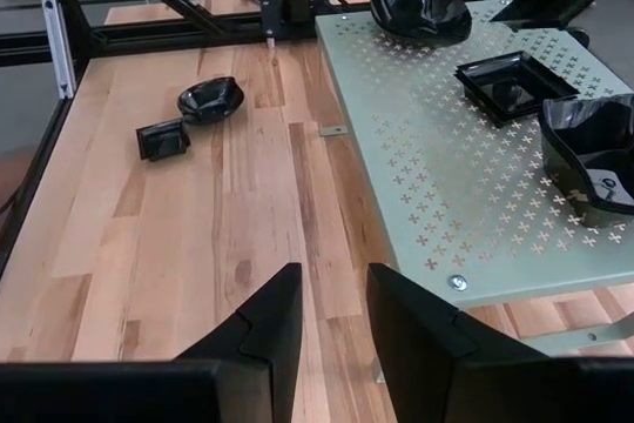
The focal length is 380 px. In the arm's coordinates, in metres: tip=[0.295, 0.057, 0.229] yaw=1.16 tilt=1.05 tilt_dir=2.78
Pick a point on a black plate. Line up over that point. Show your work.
Black plate: at (508, 81)
Where the gripper would land: below the image
Offset right in the image ~ 0.142 m
Offset up in the image ~ 0.207 m
Image right, in the arm's axes = (cos(yaw), sin(yaw)) = (cos(1.16), sin(1.16)) = (0.399, 0.917)
Image up, in the arm's axes = (-sin(yaw), cos(yaw)) = (-0.917, 0.399)
Move = offset right * image right + offset up * image up = 0.142 * (0.399, 0.917) + 0.207 * (-0.917, 0.399) = (-0.133, 0.213) m
Target = tip + move = (0.295, 0.057) + (-0.133, 0.213) = (0.162, 0.270) m
Length of the move = sqrt((-0.133)**2 + 0.213**2) = 0.251 m
Lined up to begin with (within 0.02 m)? 0.251 >= 0.02, so no
